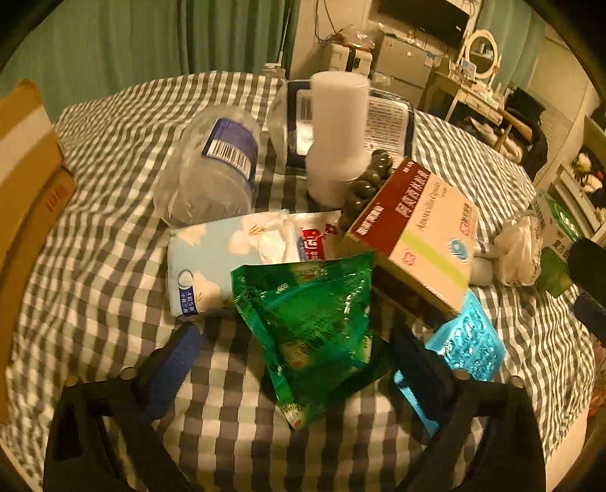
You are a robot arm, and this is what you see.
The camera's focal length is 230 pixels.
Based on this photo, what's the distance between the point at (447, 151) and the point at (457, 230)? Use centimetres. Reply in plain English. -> They're about 21.0 cm apart.
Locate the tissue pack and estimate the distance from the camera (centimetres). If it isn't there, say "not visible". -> (227, 257), 11.4 cm
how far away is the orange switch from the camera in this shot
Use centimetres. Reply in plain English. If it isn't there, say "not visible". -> not visible
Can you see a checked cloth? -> yes
